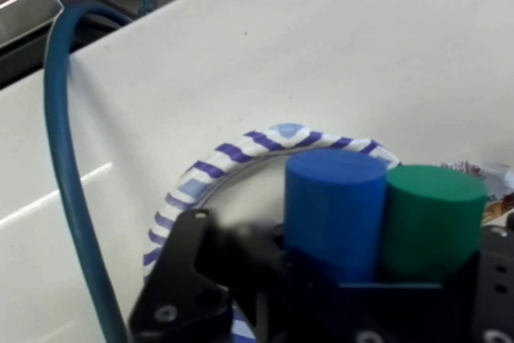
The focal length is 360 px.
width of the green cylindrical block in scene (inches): 1.1
